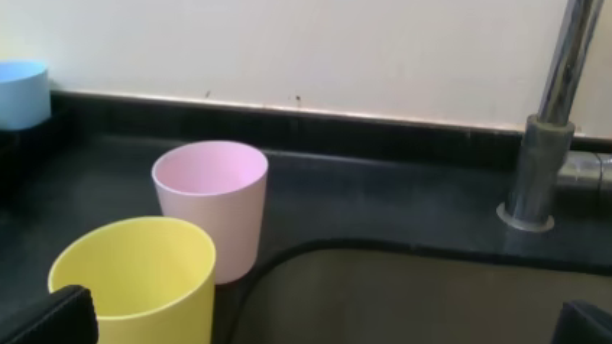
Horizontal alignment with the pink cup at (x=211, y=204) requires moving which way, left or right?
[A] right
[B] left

[B]

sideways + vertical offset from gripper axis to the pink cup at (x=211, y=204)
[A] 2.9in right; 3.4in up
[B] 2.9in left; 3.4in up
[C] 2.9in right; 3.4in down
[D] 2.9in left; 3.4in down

[D]

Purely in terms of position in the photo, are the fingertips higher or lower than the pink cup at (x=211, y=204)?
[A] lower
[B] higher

[A]

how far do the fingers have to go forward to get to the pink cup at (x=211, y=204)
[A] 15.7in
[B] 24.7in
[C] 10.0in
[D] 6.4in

[D]

